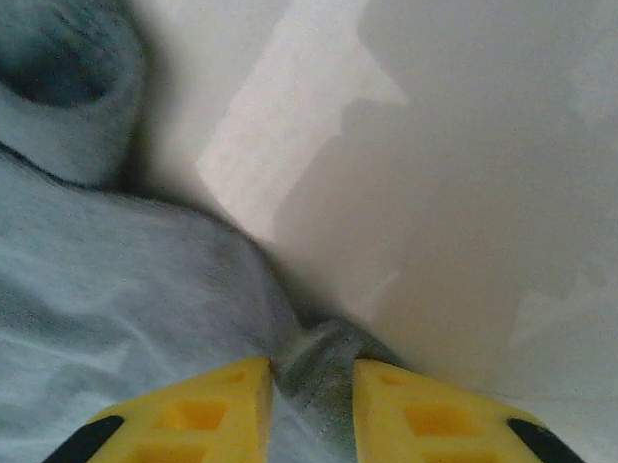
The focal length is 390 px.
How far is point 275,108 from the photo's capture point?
67 millimetres

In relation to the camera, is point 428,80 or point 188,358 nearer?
point 428,80

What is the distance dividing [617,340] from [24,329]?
0.454 feet

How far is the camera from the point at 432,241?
0.070 metres

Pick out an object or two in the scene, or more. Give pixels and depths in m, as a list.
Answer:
- t-shirt [320,386]: 0.084 m

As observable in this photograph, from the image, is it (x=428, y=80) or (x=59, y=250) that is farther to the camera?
(x=59, y=250)

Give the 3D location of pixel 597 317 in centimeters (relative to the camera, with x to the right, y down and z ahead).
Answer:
(5.0, 1.5, 6.7)

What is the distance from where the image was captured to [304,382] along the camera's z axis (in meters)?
0.084

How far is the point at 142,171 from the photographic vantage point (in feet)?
0.272

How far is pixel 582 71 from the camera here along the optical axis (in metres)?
0.051

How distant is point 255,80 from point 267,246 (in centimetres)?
3.3

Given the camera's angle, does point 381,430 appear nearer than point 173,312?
Yes

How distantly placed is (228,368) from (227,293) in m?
0.016

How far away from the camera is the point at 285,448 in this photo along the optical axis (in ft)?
0.343

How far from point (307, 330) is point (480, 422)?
0.038m

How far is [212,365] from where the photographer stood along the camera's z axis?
97 millimetres

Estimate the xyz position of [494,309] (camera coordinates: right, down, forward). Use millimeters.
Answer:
(34, 14, 73)

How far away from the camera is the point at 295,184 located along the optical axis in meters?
0.073
